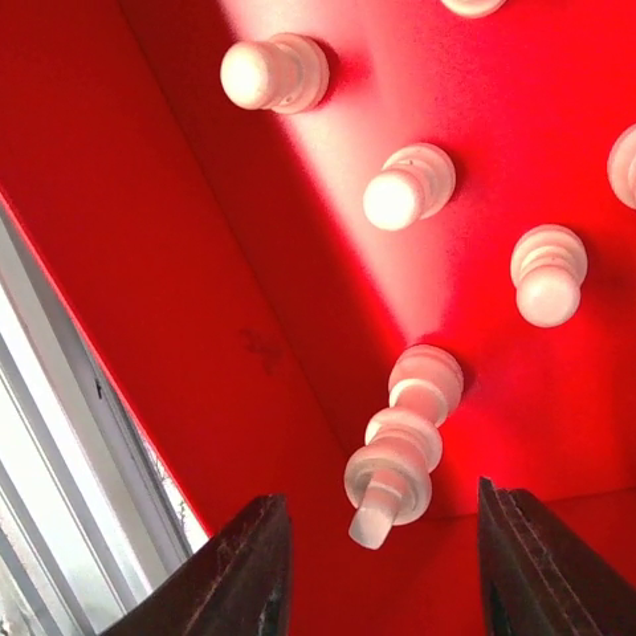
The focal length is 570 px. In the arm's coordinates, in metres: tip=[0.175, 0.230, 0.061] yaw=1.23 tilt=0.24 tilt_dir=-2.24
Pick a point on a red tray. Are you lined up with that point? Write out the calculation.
Red tray: pixel (251, 304)
Going straight down, the gripper lands at: (402, 506)
Gap right in the picture ≈ -0.047 m
Gap up in the picture ≈ 0.022 m
Picture right, in the arm's axes = (cos(yaw), sin(yaw)) = (cos(1.23), sin(1.23)) = (0.334, 0.942)
Picture up, in the arm's axes = (-sin(yaw), cos(yaw)) = (-0.942, 0.334)
Move = gap right × picture right + gap up × picture up = -0.047 × (0.334, 0.942) + 0.022 × (-0.942, 0.334) = (-0.036, -0.037) m
Target = tip + move = (0.175, 0.230) + (-0.036, -0.037) = (0.139, 0.193) m
Length of the move = √((-0.036)² + (-0.037)²) = 0.052 m
Lined up (within 0.02 m)? 0.052 ≥ 0.02, so no
